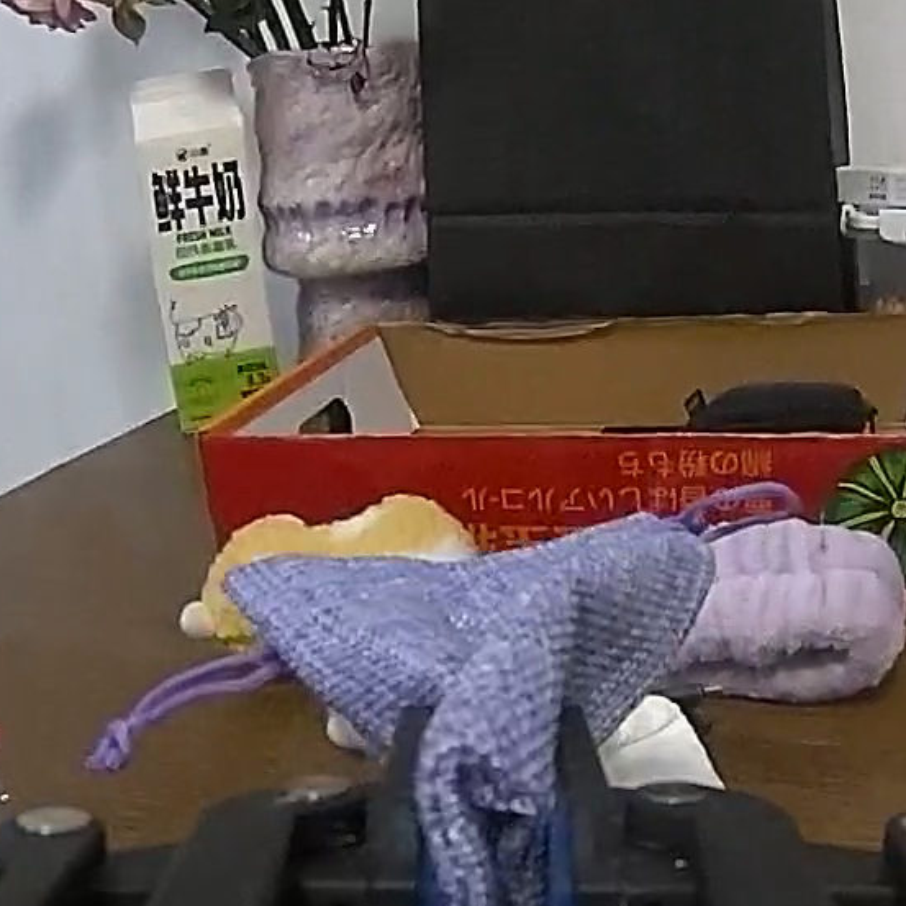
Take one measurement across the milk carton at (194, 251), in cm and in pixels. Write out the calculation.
Physical span: about 7.0 cm
Edge pixels: (152, 257), (260, 243)
Span in pixels = sqrt((260 - 152)^2 + (257 - 243)^2) = 109 px
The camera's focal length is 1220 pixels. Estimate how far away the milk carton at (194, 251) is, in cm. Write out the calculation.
Depth = focal length * physical span / span in pixels = 1220 * 7.0 / 109 = 78.3 cm
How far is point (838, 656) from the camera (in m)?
0.38
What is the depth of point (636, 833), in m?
0.10
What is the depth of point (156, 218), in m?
0.75
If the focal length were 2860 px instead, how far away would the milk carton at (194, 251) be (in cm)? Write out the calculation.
Depth = focal length * physical span / span in pixels = 2860 * 7.0 / 109 = 183.7 cm
